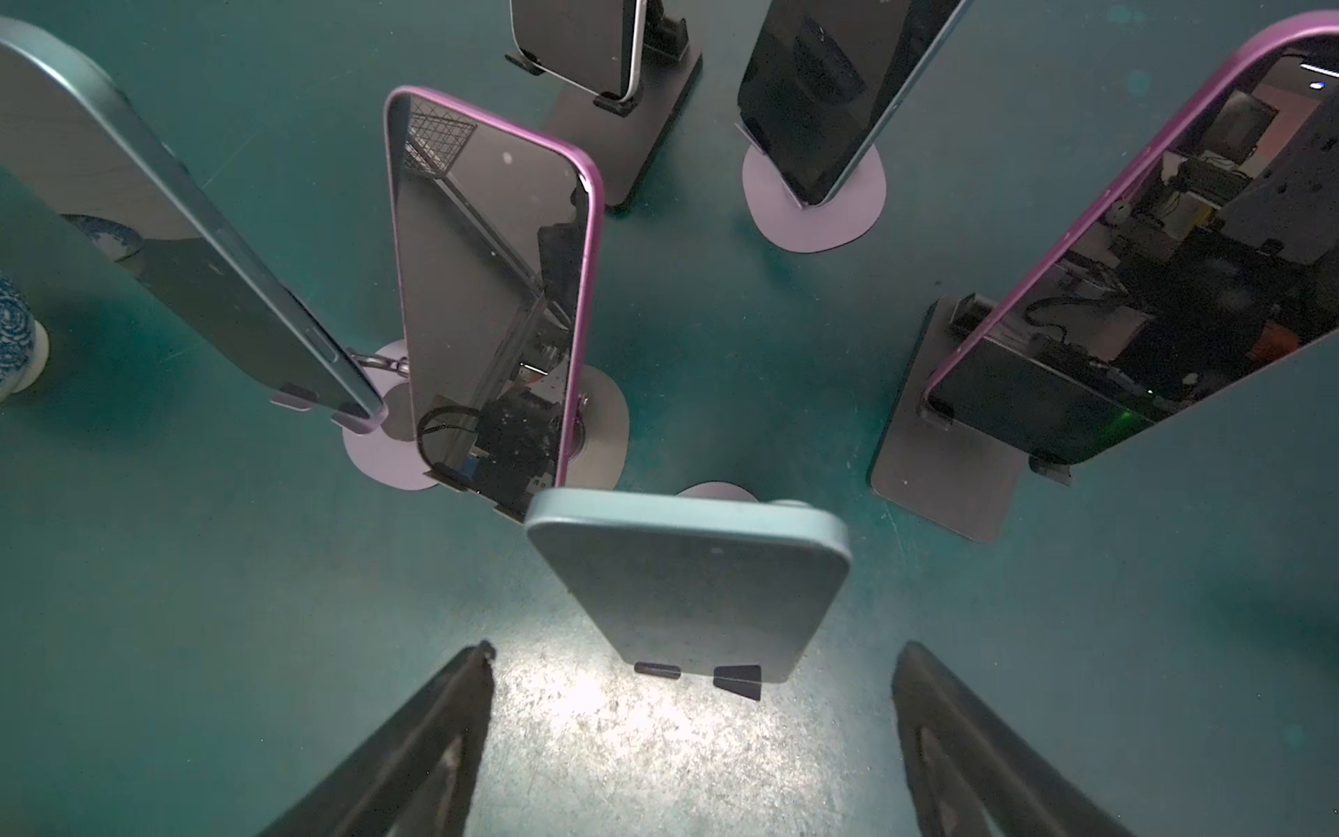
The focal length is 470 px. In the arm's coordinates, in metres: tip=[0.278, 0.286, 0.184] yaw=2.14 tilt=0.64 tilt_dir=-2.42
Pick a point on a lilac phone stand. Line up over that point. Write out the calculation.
Lilac phone stand: pixel (802, 228)
Spot straight below the gripper: (701, 622)
Gap right in the image ≈ 0.051 m
Gap up in the image ≈ 0.176 m
Image right, in the arm's axes = (cos(yaw), sin(yaw)) = (cos(2.14), sin(2.14)) = (-0.539, 0.842)
Image up, in the arm's axes = (-sin(yaw), cos(yaw)) = (-0.842, -0.539)
Move = gap right · image right + gap up · image up = 0.051 · (-0.539, 0.842) + 0.176 · (-0.842, -0.539) = (-0.176, -0.052) m
New position = tip + move = (0.278, 0.286) + (-0.176, -0.052) = (0.102, 0.234) m
Distance to move = √((-0.176)² + (-0.052)²) = 0.184 m
Lined up before moving (within 0.02 m)? 0.184 ≥ 0.02, so no
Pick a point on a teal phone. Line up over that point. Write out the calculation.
Teal phone: pixel (704, 585)
Spot straight below the gripper: (701, 622)
Gap right in the image ≈ 0.002 m
Gap up in the image ≈ 0.013 m
Image right, in the arm's axes = (cos(yaw), sin(yaw)) = (cos(2.14), sin(2.14)) = (-0.539, 0.842)
Image up, in the arm's axes = (-sin(yaw), cos(yaw)) = (-0.842, -0.539)
Move = gap right · image right + gap up · image up = 0.002 · (-0.539, 0.842) + 0.013 · (-0.842, -0.539) = (-0.012, -0.005) m
New position = tip + move = (0.278, 0.286) + (-0.012, -0.005) = (0.266, 0.281) m
Distance to move = √((-0.012)² + (-0.005)²) = 0.013 m
Lined up before moving (within 0.02 m)? 0.013 < 0.02, so yes
